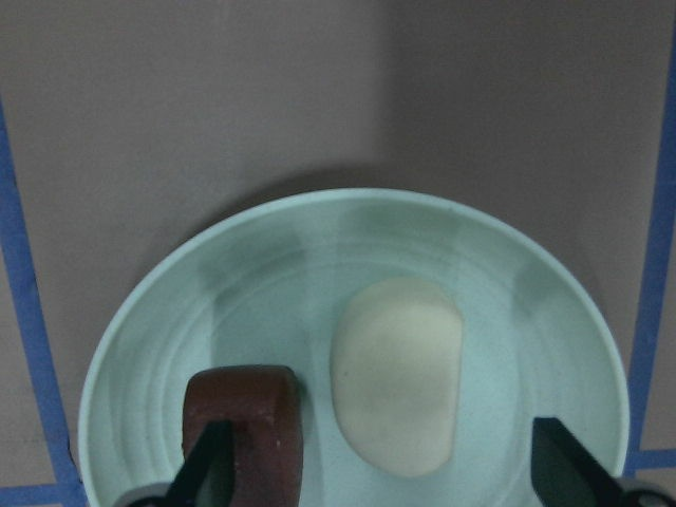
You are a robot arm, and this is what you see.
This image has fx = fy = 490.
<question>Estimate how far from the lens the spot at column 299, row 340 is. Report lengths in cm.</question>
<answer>Around 18.9 cm</answer>
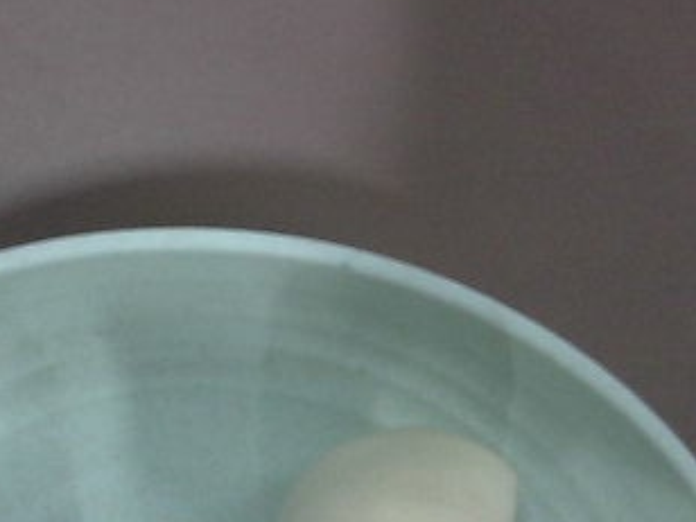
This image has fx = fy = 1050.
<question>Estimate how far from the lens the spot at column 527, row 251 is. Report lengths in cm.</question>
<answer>Around 17.7 cm</answer>
